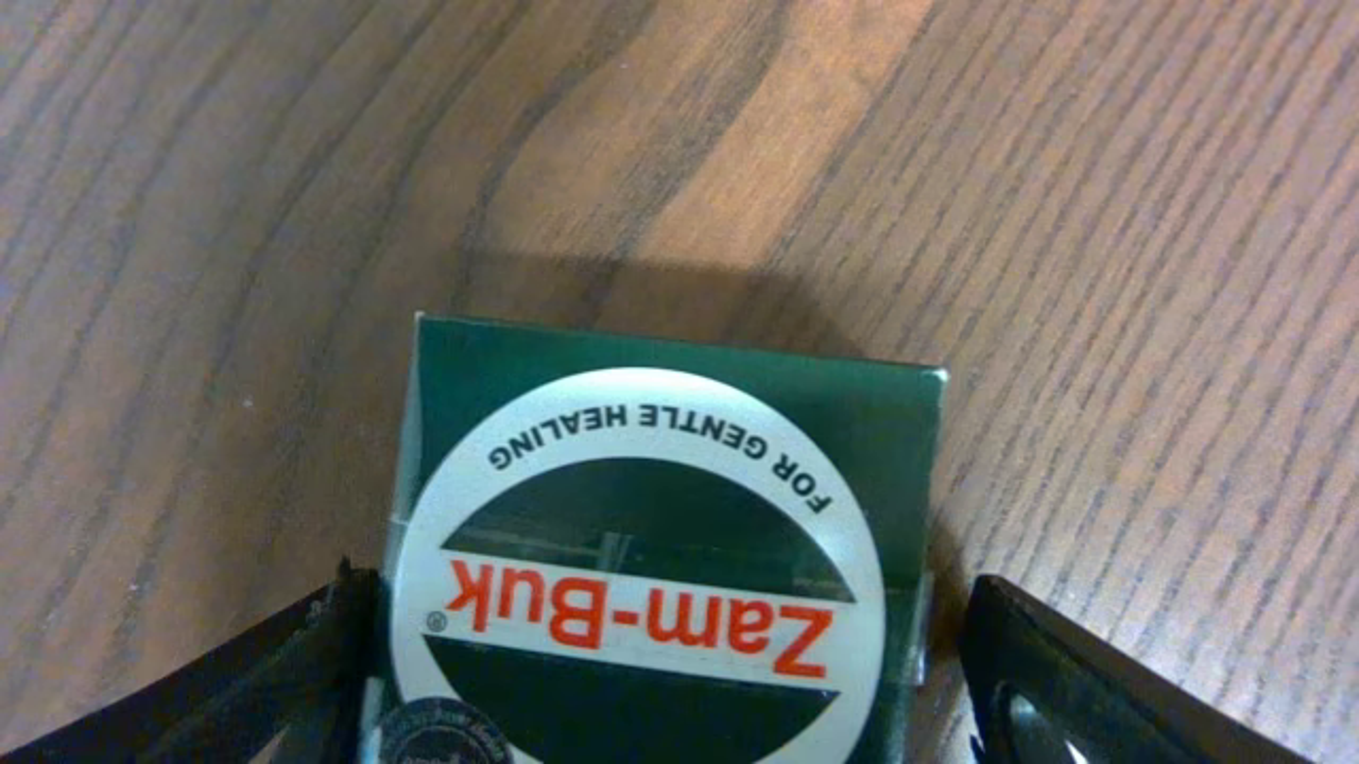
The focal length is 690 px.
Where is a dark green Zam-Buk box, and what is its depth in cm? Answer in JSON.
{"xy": [659, 582], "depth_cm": 7.7}
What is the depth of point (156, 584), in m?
0.107
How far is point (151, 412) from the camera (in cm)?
10.9
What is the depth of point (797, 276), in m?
0.103
